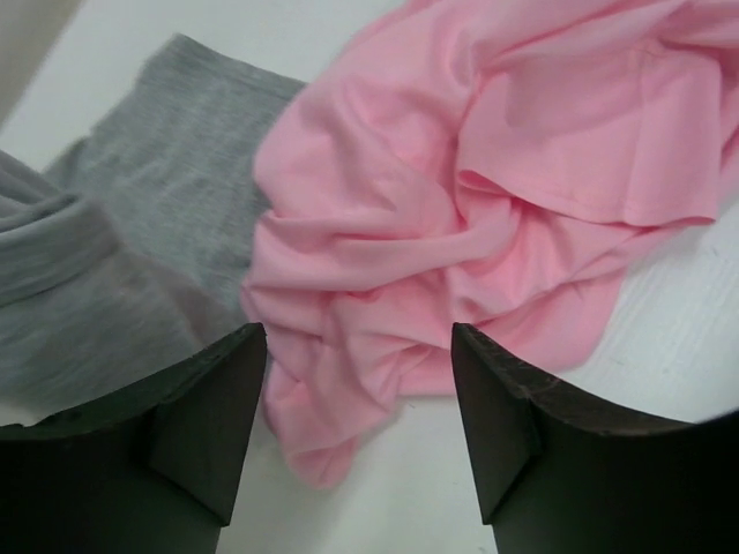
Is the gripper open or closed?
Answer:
It is open.
Please identify which of the spot near (462, 208) and the spot at pixel (157, 449) is nearest the camera. Use a full sentence.
Answer:
Between the spot at pixel (157, 449) and the spot near (462, 208), the nearer to the camera turns out to be the spot at pixel (157, 449).
Looking at this photo, what's the depth of the spot at pixel (353, 176), in m? Use a full sentence.
Answer:
The camera depth at the spot at pixel (353, 176) is 0.274 metres.
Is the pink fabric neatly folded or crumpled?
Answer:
The pink fabric is crumpled.
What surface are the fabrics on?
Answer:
They are on a plain white surface.
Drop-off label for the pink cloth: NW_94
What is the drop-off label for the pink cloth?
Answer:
The drop-off label for the pink cloth is NW_94.
